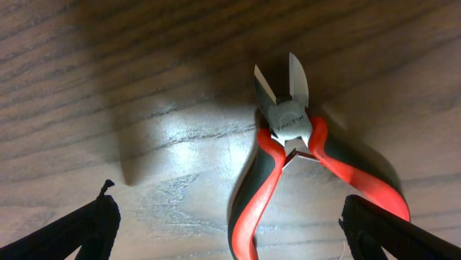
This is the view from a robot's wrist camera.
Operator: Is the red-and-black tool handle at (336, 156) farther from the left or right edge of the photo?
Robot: Left.
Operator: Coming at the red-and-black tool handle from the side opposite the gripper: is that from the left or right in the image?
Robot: Right.
